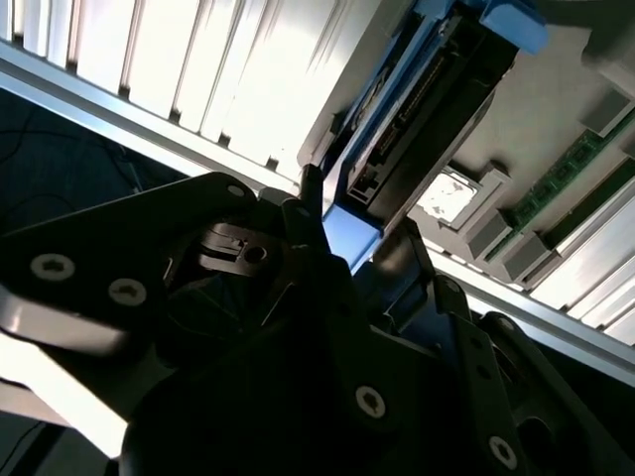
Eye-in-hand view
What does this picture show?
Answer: A black robotic gripper is at a black and blue part among metal and electronic hardware.
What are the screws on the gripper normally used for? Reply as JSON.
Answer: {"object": "screws", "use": "fastening parts together"}
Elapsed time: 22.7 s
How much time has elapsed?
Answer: The elapsed time is 22.7 seconds.
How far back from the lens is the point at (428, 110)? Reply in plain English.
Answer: About 0.117 m from the camera.
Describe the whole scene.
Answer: A dark mechanical gripper with visible screws fills the lower part of the view. Beyond it are a black part with blue pieces, ridged pale metal panels and green boards in what looks like the inside of some electronic equipment. The area to the left is dark, with a few thin cables.
